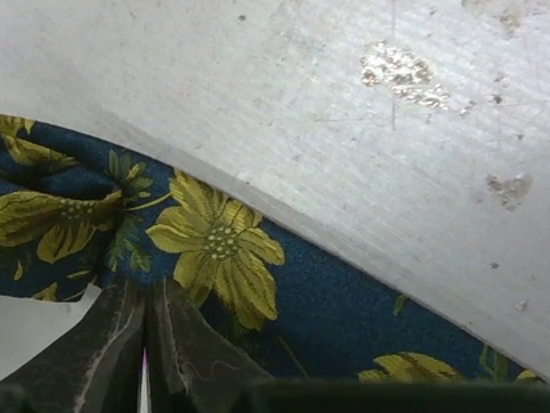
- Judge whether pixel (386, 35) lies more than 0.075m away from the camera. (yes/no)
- Yes
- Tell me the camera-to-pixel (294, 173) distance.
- 0.156m
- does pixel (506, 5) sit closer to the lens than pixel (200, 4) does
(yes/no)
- Yes
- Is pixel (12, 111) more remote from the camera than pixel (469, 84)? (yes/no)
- Yes
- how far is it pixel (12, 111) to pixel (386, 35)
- 0.123m
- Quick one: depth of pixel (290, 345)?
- 0.152m
